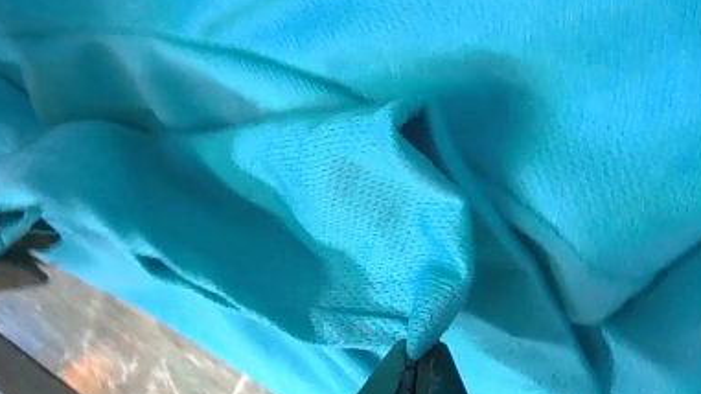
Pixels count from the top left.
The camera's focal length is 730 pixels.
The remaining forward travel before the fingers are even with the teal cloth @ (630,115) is 1 cm.
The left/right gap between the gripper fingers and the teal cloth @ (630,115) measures 3 cm to the right.
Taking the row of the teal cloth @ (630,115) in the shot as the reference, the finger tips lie below it.
